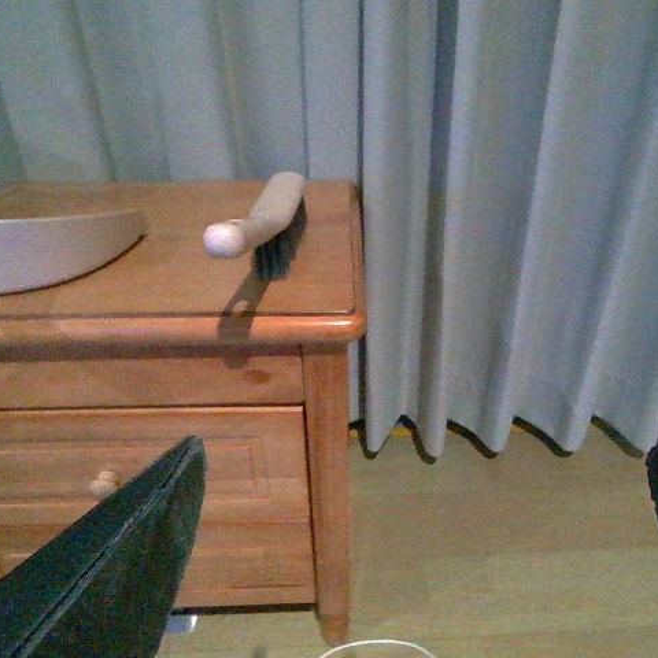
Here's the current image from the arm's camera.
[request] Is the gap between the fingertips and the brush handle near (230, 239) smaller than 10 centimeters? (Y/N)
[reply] N.
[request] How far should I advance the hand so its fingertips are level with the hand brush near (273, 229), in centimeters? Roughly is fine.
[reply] 34
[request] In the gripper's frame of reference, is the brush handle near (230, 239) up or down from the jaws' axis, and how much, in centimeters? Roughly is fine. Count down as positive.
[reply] 5
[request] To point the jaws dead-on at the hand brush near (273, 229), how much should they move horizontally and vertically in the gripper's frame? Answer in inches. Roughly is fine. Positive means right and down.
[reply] [-4, 3]
